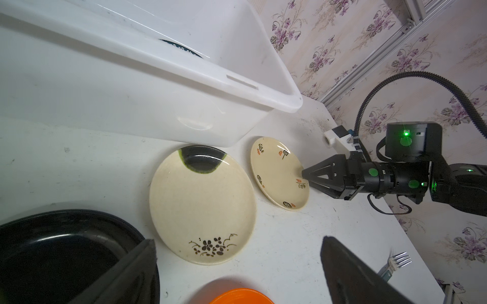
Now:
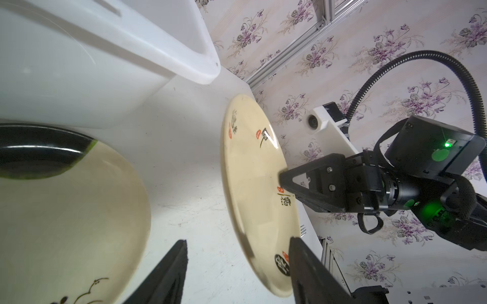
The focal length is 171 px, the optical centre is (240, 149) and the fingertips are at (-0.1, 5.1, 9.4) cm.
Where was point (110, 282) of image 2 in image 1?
[238, 237]
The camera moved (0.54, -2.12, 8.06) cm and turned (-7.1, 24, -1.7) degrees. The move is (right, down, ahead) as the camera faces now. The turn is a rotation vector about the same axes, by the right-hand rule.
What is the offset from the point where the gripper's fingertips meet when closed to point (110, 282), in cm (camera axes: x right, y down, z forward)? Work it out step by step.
Same point in image 1: (238, 237)
Lens distortion: small
Without the rotation = (238, 237) rotated by (7.1, -24, 1.7) degrees = (161, 217)
Parallax in y = 217 - 282 = -65 px
Pixels from centre = 217 - 149 = 68 px
Depth = (focal length * move down - pixels from centre * move ahead) / parallax = (171 * (-2.12) - 68 * 8.06) / (-65) = (-362.52 - 548.08) / (-65) = -910.6 / (-65) = 14.0 cm
Right of the camera ≈ -10.6 cm
Down from the camera ≈ 10.2 cm
Offset = (right, down, depth) - fingertips = (-10.6, 10.2, 14.0) - (-0.1, 5.1, 9.4) = (-10.5, 5.1, 4.6) cm
If I closed now, would that point be between the fingertips? no
